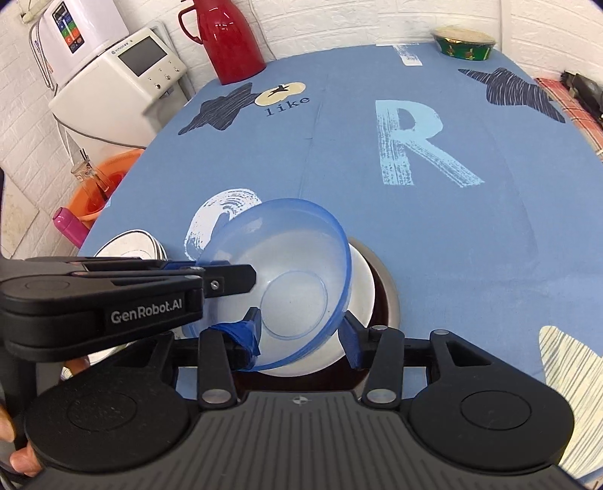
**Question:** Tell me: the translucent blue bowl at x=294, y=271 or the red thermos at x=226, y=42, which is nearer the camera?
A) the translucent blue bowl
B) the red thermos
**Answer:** A) the translucent blue bowl

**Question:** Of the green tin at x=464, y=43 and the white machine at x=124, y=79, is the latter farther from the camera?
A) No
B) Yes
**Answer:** B) Yes

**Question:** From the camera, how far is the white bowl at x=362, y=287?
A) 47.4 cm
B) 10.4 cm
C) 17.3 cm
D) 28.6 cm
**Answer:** C) 17.3 cm

